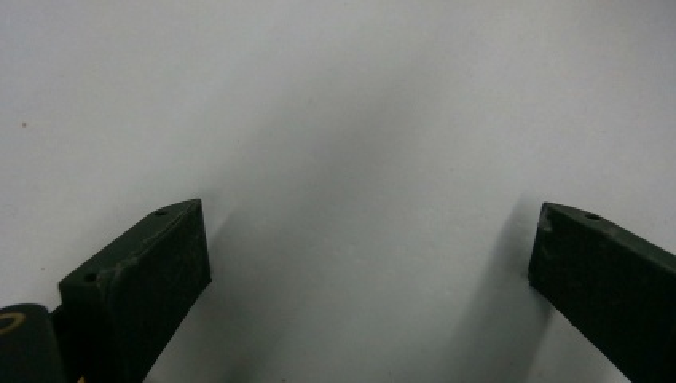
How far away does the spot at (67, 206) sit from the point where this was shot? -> The distance from the camera to the spot at (67, 206) is 10.2 cm.
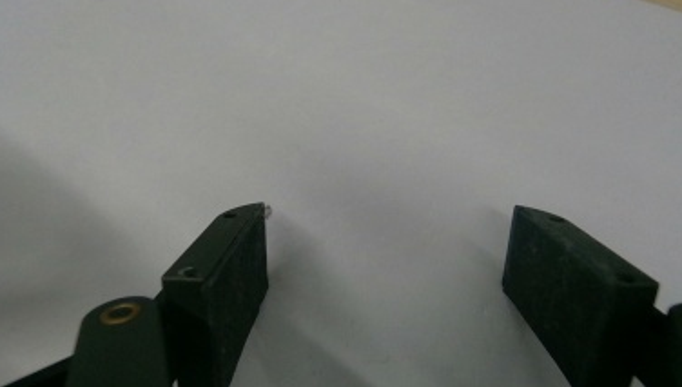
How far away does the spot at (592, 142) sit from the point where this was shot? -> The distance from the camera to the spot at (592, 142) is 12.9 cm.
